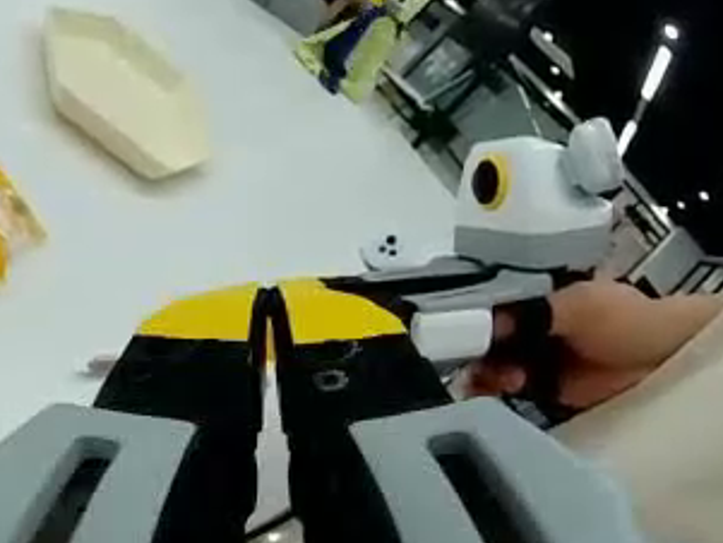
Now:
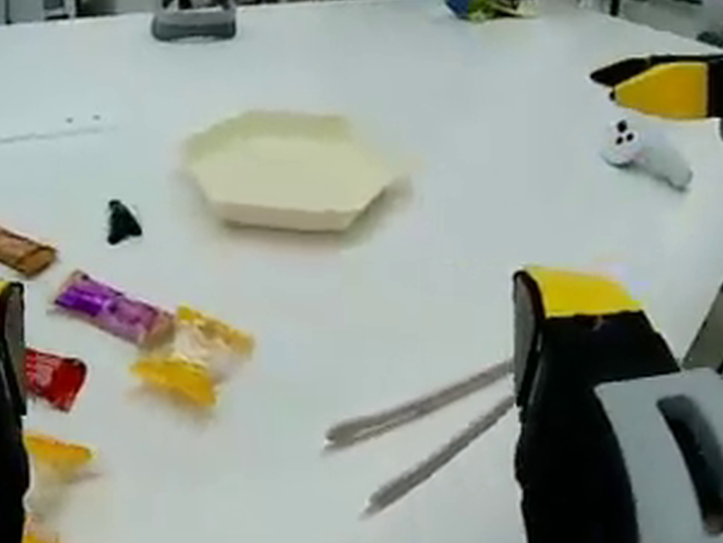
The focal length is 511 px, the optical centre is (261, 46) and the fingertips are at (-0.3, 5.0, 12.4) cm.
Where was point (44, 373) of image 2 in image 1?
out of view
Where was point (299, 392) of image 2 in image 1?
[69, 306]
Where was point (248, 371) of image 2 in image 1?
[32, 262]
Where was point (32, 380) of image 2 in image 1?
out of view
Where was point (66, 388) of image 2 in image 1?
out of view
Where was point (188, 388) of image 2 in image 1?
out of view
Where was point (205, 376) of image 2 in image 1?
[1, 249]
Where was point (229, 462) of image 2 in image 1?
out of view
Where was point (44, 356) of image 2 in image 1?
out of view
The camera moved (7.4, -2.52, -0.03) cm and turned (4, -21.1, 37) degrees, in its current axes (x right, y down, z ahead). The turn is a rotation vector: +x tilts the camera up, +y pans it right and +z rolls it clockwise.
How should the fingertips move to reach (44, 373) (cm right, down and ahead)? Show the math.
Same point in image 1: out of view, so can't triangulate
Depth ≈ 22.4 cm
Right of the camera ≈ -12.2 cm
Down from the camera ≈ 18.3 cm
From the fingertips = (right, down, depth) − fingertips = (-12.2, 18.3, 22.4) − (-0.3, 5.0, 12.4) = (-11.9, 13.3, 10.0) cm
Would the fingertips close on that exact spot? no
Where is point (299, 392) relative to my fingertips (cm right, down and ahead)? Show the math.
Same point in image 1: (69, 306)
Lens distortion: noticeable, but triangulation still works here
Without the rotation = (69, 306) rotated by (-4, 21.1, -37) degrees = (459, 355)
Disparity in x = 459 − 299 = 160 px
Pixels from centre = 459 − 261 = 198 px
Depth = (focal length × move right − pixels from centre × move ahead) ÷ disparity = (511 × 7.4 − 198 × (-0.03)) ÷ 160 = (3781.4 − (-5.94)) ÷ 160 = 3787.34 ÷ 160 = 23.7 cm
Right of the camera ≈ 2.1 cm
Down from the camera ≈ 19.3 cm
From the fingertips = (right, down, depth) − fingertips = (2.1, 19.3, 23.7) − (-0.3, 5.0, 12.4) = (2.4, 14.3, 11.3) cm
Would the fingertips close on that exact spot? no
